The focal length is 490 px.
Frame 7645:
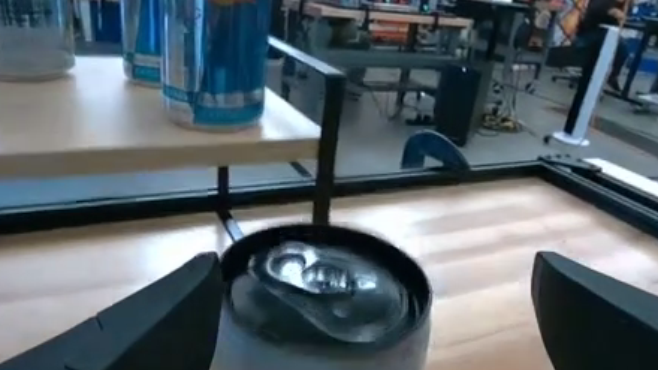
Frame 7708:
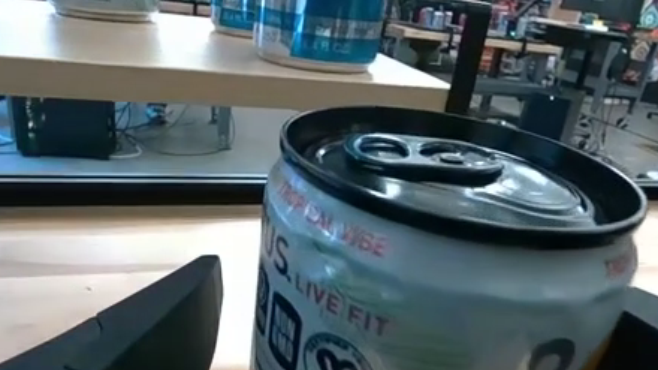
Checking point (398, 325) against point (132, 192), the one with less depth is point (398, 325).
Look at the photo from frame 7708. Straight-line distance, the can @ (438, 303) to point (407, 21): one hundred fifty-three inches.
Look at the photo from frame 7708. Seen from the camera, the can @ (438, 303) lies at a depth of two inches.
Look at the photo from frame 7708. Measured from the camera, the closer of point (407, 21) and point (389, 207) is point (389, 207).
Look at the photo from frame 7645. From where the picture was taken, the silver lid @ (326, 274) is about five inches away.
